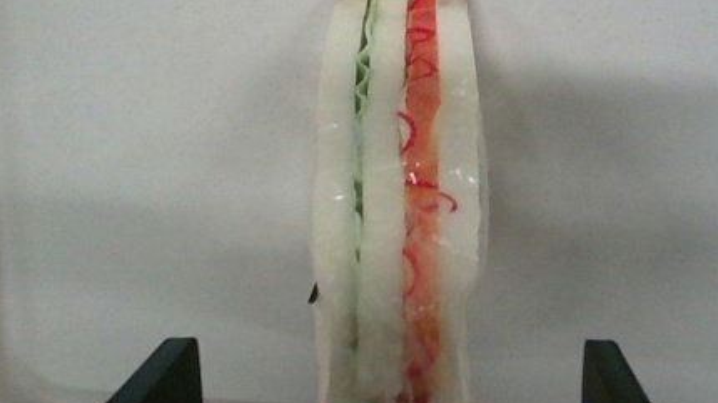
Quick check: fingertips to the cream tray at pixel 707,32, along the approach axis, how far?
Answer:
8.9 cm.
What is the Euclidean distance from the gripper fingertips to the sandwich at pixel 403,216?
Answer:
3.4 cm.
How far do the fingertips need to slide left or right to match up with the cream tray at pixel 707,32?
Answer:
Right by 11.0 cm.
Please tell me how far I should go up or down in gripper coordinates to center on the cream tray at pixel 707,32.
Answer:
Up by 7.9 cm.
